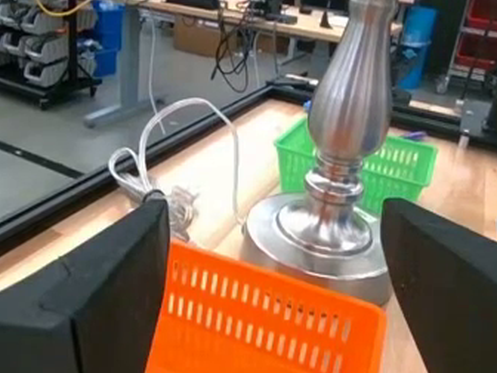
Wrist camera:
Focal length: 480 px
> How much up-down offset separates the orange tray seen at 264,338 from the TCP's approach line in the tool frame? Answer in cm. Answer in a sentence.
Shift 16.1 centimeters down to line up.
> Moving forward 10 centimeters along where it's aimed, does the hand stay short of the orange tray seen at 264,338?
yep
